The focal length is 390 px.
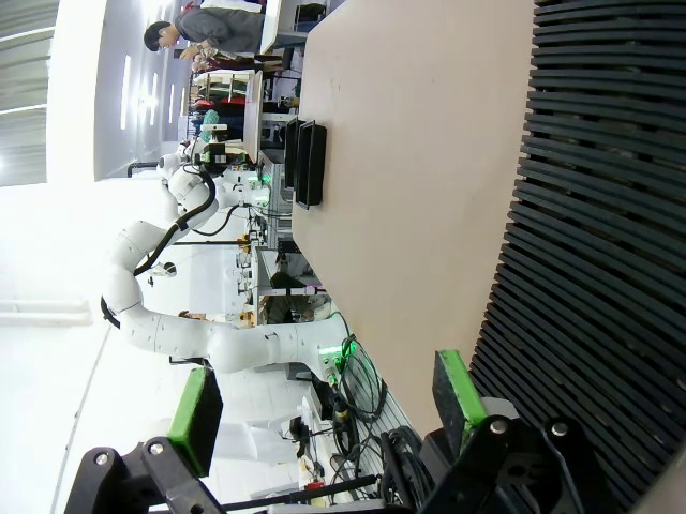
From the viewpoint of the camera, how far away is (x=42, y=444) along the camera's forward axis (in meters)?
2.27

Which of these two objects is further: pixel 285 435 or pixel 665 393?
pixel 285 435

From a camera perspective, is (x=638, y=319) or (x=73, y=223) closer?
(x=638, y=319)

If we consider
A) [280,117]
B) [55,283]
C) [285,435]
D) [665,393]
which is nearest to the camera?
[665,393]

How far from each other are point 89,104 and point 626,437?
4.49 meters

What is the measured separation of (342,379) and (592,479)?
1021 mm

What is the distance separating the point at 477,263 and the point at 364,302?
0.28 metres

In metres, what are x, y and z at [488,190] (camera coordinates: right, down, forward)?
(0.123, -0.065, 0.312)

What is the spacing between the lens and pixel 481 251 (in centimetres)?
32.3

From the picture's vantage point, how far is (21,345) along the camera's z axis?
3.21m

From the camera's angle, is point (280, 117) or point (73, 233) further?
point (73, 233)

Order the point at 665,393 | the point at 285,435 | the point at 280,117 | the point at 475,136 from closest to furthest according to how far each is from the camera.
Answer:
the point at 665,393
the point at 475,136
the point at 285,435
the point at 280,117

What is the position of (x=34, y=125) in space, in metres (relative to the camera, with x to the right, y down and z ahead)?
(-3.301, -1.494, 3.006)

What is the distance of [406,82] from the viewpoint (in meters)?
0.44

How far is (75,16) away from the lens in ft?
8.92

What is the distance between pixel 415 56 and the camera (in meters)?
0.41

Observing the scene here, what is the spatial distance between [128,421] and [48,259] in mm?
2144

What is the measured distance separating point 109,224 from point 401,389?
13.703 feet

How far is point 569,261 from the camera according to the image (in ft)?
0.68

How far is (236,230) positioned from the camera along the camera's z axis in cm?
306.2

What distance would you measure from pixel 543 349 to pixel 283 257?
314.8 cm

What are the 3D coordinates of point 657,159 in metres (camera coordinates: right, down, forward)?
(0.162, -0.055, 0.148)

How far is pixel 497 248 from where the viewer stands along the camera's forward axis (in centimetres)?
30.3
